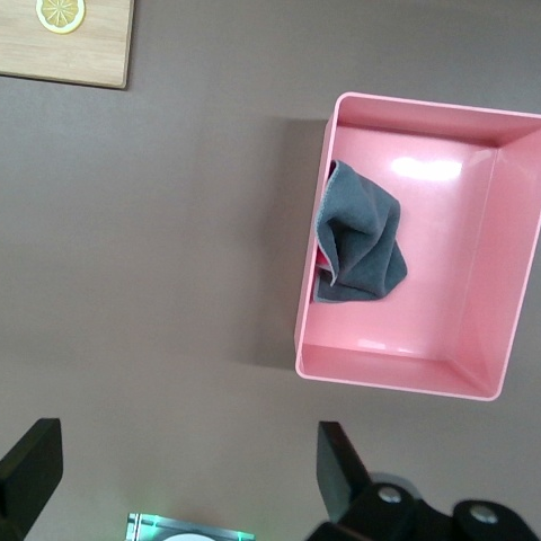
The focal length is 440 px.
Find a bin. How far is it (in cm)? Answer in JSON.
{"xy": [457, 258], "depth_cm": 57.8}
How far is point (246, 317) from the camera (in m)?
0.603
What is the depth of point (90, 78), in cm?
54.9
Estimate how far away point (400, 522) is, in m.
0.095
